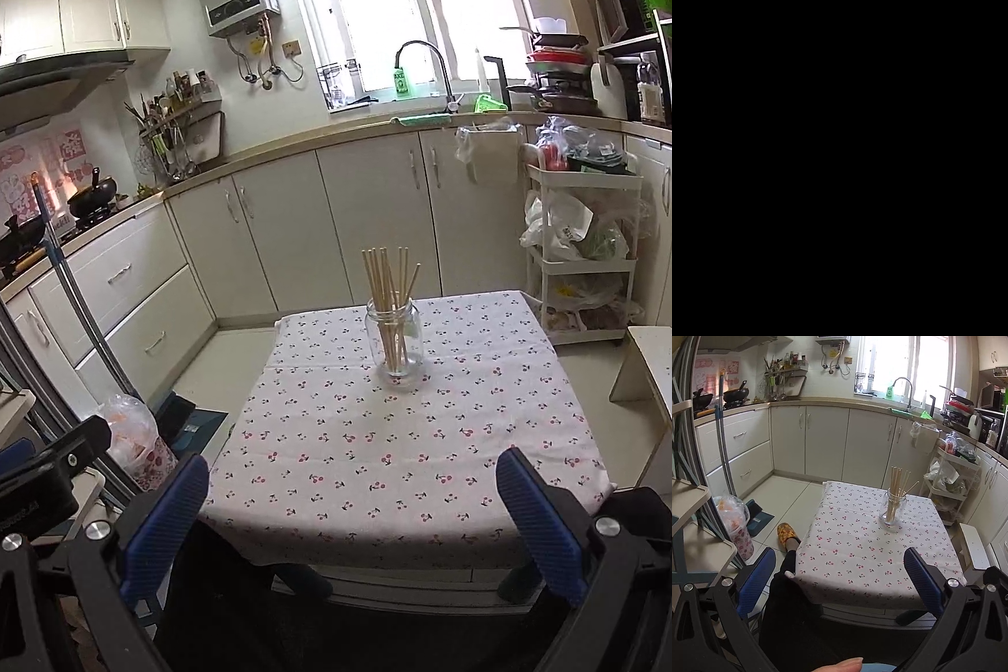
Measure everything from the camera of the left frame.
the point at x=391, y=287 z distance from camera = 53.9 centimeters
viewer distance to the cloth located at x=379, y=448 = 44.5 centimeters
farther object (the point at x=632, y=389 | the point at x=141, y=300) = the point at x=141, y=300
